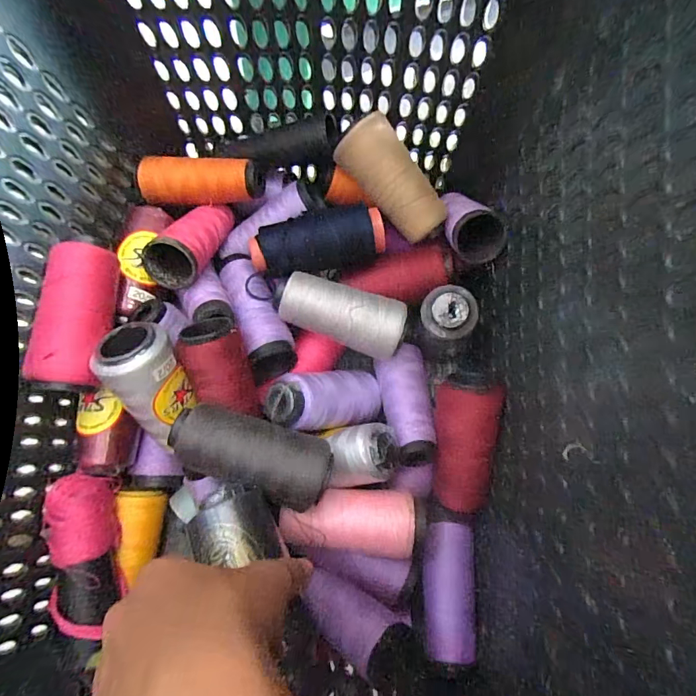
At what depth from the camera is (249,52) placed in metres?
0.343

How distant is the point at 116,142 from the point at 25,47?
0.315 ft

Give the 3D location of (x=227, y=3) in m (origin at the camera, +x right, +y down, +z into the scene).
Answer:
(-0.085, -0.244, 0.309)

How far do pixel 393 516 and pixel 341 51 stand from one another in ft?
1.194

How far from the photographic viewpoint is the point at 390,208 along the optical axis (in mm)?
384

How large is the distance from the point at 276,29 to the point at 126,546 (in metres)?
0.420

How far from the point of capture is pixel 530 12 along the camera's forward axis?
29.1cm

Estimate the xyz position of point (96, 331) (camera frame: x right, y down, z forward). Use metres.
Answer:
(-0.184, -0.012, 0.318)

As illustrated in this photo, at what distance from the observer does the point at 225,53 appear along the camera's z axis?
0.343 m

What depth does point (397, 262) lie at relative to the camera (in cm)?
39.7

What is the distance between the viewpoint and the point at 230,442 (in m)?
0.313

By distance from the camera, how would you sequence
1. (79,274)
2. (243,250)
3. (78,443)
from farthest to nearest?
(243,250) → (78,443) → (79,274)

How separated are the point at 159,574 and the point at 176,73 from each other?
366 mm

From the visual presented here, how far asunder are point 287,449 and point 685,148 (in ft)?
1.054

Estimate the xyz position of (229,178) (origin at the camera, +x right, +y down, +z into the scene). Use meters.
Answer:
(-0.107, -0.152, 0.392)

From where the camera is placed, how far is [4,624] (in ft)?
0.936

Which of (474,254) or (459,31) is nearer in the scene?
(459,31)

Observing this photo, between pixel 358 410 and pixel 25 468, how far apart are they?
0.252 metres

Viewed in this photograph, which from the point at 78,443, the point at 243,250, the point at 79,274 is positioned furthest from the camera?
the point at 243,250

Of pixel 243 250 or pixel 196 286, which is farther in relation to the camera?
pixel 243 250

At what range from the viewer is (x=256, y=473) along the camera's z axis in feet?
1.013

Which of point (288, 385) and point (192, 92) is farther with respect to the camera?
point (192, 92)

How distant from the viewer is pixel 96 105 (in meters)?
0.345
